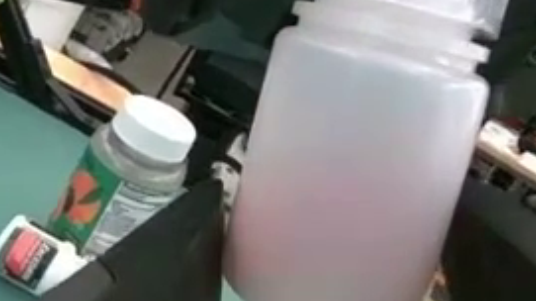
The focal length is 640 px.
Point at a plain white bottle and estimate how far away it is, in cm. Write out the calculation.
Pixel: (372, 109)
Edge pixels: (262, 83), (476, 139)
Size in the image = sqrt((476 - 262)^2 + (139 - 83)^2) = 221 px
Actual size: about 3.1 cm
Depth = focal length * actual size / size in the image = 640 * 3.1 / 221 = 9.0 cm
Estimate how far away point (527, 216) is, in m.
0.086
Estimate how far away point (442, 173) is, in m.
0.087
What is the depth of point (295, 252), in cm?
8.8
